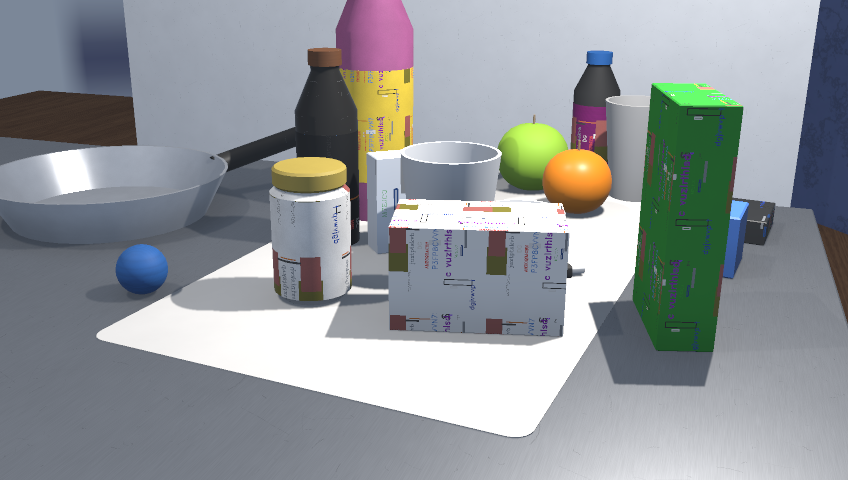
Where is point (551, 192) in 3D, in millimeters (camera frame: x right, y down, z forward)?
(130, -48, 896)

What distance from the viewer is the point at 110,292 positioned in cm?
70.5

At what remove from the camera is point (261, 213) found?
0.912 m

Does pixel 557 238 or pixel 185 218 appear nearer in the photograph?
pixel 557 238

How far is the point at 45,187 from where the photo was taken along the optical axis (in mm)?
948

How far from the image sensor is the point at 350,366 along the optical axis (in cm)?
58.4

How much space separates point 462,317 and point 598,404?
0.423 ft

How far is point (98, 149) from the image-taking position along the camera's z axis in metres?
0.994

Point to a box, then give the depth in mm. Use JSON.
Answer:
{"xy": [478, 267], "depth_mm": 617}

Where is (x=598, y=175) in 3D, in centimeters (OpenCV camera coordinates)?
(17.5, -6.5, 88.1)

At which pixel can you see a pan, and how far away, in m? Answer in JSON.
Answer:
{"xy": [119, 183], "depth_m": 0.992}

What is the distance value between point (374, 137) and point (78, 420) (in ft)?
1.401

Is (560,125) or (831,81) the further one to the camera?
(831,81)

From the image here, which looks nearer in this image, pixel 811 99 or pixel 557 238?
pixel 557 238

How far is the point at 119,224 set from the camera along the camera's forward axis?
80.9 cm

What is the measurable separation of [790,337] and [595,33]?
2.525 ft

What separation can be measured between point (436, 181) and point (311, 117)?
0.149m

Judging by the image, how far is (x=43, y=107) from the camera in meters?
5.892

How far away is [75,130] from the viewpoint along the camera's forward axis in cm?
519.1
